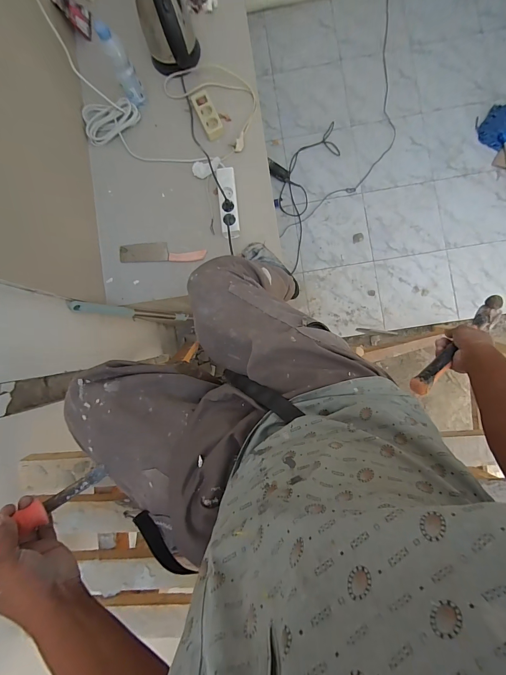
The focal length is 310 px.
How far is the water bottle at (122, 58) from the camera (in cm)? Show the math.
Edges: (100, 21), (140, 106)
True size ≈ 27.2 cm
Size in the image = √((140 − 100)² + (106 − 21)²) = 94 px
Depth = focal length × true size ÷ size in the image = 310 × 27.2 ÷ 94 = 89.7 cm
